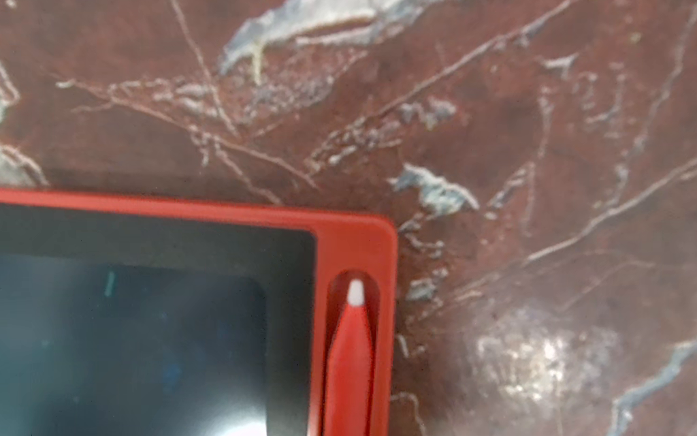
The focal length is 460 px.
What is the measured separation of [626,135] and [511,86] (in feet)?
0.072

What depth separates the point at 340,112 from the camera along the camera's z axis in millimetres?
85

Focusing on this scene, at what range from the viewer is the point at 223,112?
86 millimetres

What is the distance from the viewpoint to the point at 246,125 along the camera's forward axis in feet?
0.282

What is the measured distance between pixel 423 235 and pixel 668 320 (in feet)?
0.162

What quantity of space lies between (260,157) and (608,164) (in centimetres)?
6.3

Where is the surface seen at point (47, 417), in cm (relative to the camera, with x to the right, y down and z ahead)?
(-6.7, 4.1, 9.6)

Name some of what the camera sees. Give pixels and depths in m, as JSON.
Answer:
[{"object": "stylus", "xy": [350, 375], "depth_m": 0.089}, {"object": "writing tablet", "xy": [354, 230], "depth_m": 0.086}]

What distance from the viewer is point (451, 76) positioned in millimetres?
83

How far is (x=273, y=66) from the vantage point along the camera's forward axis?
0.274ft

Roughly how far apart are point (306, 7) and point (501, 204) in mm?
48

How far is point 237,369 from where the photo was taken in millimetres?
92

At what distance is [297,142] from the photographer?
0.086 m

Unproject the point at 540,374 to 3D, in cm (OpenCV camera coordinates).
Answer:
(3.9, 3.0, 9.4)

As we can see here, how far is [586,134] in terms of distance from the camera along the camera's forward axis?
3.31 inches
